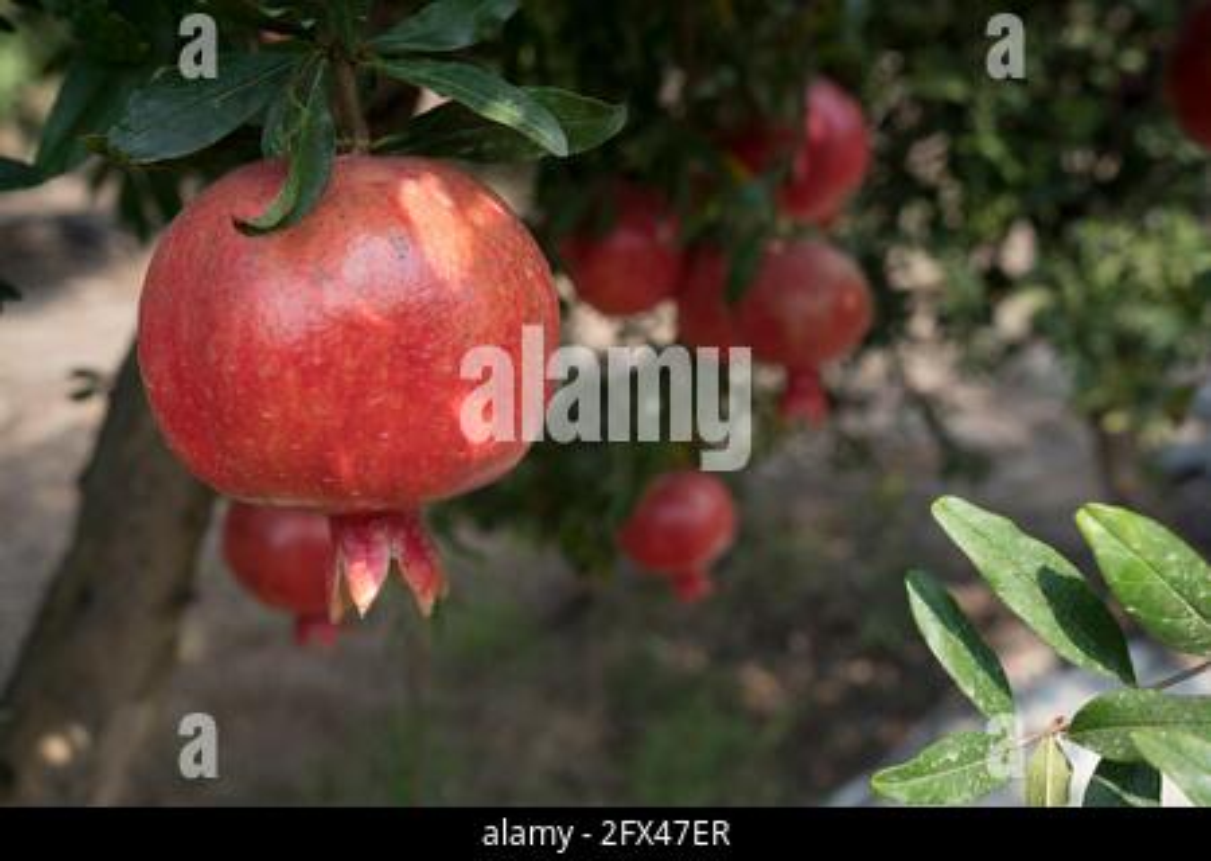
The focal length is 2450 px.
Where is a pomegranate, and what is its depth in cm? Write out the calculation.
Pixel: (340, 351)
Endpoints: (335, 609), (367, 157)
Apparent span = sqrt((367 - 335)^2 + (609 - 157)^2) = 453 px
Real span: about 9.8 cm
Distance from the camera = focal length * real span / apparent span = 2450 * 9.8 / 453 = 53.0 cm
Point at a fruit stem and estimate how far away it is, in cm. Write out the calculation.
Pixel: (351, 103)
Endpoints: (340, 57), (361, 152)
Apparent span = sqrt((361 - 340)^2 + (152 - 57)^2) = 97 px
Real span: about 2.2 cm
Distance from the camera = focal length * real span / apparent span = 2450 * 2.2 / 97 = 55.6 cm
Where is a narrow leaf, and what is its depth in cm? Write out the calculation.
Pixel: (504, 141)
Endpoints: (378, 146), (625, 117)
Apparent span = sqrt((625 - 378)^2 + (146 - 117)^2) = 249 px
Real span: about 5.9 cm
Distance from the camera = focal length * real span / apparent span = 2450 * 5.9 / 249 = 58.1 cm
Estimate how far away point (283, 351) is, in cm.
52.0
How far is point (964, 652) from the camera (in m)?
0.544
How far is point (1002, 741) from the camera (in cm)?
52.8
